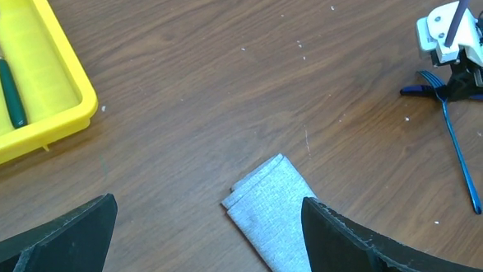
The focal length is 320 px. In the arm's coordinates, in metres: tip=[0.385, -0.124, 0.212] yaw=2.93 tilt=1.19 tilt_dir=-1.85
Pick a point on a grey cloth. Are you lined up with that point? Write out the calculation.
Grey cloth: at (264, 202)
Going straight down, the gripper lands at: (181, 238)
Gap right in the picture ~ 0.081 m
Gap up in the picture ~ 0.035 m
Picture right, in the arm's axes = (cos(yaw), sin(yaw)) = (cos(2.93), sin(2.93)) = (-0.978, 0.210)
Picture up, in the arm's axes = (-sin(yaw), cos(yaw)) = (-0.210, -0.978)
Move = gap right * picture right + gap up * picture up = 0.081 * (-0.978, 0.210) + 0.035 * (-0.210, -0.978) = (-0.087, -0.017) m
Target = tip + move = (0.385, -0.124) + (-0.087, -0.017) = (0.298, -0.141) m
Distance to move = sqrt((-0.087)**2 + (-0.017)**2) = 0.089 m
Lined up (within 0.02 m)? 0.089 >= 0.02, so no
